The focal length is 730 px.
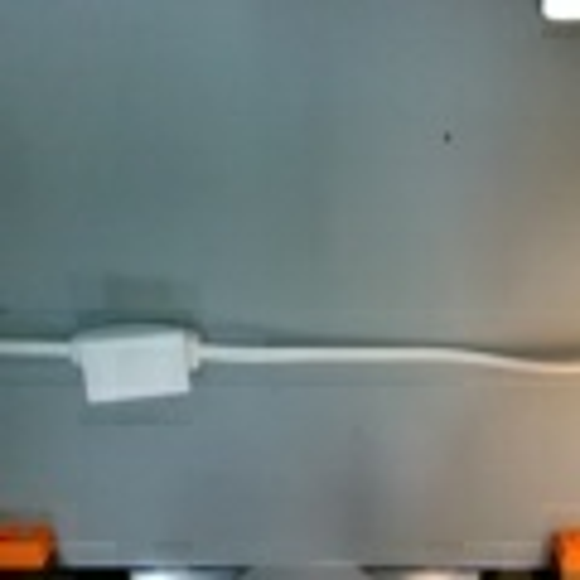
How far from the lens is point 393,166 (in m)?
0.314

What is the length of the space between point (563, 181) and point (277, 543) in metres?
0.229

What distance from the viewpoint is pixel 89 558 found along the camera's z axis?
390 mm

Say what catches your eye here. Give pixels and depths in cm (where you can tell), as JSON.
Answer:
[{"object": "cord switch", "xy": [132, 364]}, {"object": "bench", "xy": [302, 181], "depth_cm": 31.7}]

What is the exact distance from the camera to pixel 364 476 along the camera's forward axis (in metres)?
0.371

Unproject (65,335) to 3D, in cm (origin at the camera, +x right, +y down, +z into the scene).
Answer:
(-11.6, 1.1, 34.5)

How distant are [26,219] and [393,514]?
0.749 feet

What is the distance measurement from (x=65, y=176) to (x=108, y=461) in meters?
0.143

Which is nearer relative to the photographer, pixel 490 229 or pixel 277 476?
pixel 490 229

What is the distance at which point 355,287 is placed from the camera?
334 millimetres

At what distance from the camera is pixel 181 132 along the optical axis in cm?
31.0

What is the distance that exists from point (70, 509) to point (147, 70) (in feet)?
0.729

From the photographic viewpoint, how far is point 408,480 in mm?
371

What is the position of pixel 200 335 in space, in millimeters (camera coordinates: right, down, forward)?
(-53, 11, 343)

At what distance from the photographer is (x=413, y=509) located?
14.87 inches

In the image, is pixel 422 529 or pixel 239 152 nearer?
pixel 239 152

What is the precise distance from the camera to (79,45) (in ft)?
0.980

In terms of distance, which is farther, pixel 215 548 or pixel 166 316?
pixel 215 548
